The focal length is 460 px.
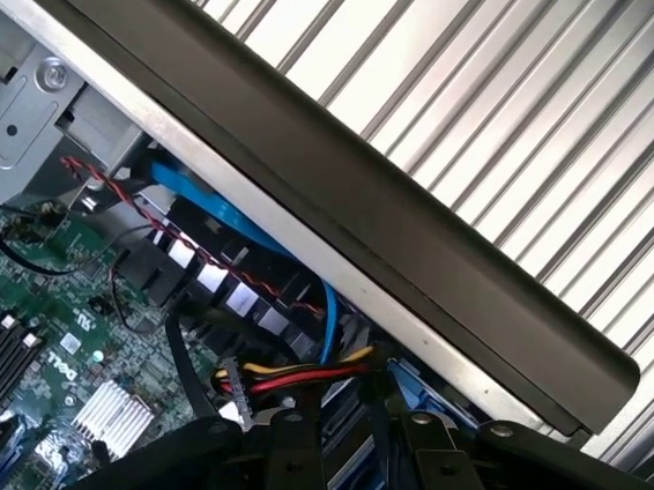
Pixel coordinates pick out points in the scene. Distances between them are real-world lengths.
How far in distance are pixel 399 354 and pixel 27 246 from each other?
29.4 cm

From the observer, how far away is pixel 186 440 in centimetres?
9.1

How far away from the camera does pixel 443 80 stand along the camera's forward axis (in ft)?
1.099

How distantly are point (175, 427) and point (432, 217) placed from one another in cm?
26.2

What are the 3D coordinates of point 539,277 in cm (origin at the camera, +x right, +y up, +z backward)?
(15.5, -2.4, -33.5)

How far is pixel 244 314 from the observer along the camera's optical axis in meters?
0.241

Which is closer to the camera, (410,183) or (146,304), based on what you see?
(410,183)

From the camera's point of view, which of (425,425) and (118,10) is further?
(118,10)

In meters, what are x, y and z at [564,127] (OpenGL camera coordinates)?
(0.170, 0.084, -0.331)

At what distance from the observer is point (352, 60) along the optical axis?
33.8cm

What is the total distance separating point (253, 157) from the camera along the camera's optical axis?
6.51 inches

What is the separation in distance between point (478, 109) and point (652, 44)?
12.4 centimetres

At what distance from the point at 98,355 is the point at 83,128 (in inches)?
6.58

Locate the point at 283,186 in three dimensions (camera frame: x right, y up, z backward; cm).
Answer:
(-1.6, 2.1, -16.5)

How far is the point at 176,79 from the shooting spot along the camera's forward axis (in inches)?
6.54

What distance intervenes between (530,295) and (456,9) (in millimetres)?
252

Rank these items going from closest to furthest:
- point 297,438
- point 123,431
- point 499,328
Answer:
point 297,438
point 499,328
point 123,431

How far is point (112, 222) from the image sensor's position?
0.332 metres

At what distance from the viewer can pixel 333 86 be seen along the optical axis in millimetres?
340

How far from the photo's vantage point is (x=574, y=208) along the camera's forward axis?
33.2cm

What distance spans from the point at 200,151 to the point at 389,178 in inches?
2.75

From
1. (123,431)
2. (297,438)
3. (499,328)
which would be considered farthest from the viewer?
(123,431)

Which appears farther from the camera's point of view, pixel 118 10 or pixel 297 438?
pixel 118 10
